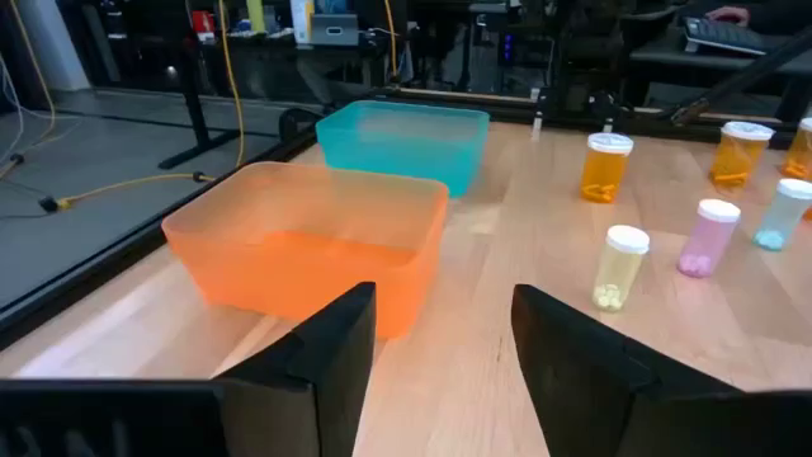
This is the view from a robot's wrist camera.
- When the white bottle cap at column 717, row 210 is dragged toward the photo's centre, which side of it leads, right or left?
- left
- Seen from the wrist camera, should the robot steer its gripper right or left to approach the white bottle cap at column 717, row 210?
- right
